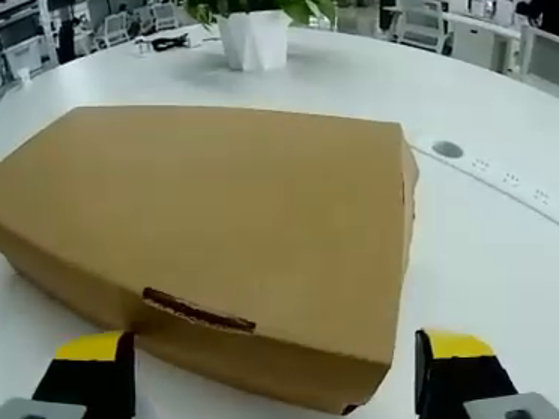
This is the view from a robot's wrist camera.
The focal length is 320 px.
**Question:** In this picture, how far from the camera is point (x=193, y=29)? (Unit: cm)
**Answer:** Around 133.6 centimeters.

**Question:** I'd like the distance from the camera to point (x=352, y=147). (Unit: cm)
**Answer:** Point (x=352, y=147) sits about 15.3 centimeters away.

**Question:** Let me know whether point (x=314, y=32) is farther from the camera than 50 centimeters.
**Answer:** yep

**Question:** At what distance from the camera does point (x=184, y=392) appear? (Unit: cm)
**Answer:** It's 15.2 centimeters away.

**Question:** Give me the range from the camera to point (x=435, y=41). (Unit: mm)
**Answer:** 2458 millimeters from the camera.

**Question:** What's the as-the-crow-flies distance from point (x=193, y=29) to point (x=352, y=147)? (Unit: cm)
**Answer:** That's roughly 153.0 centimeters.

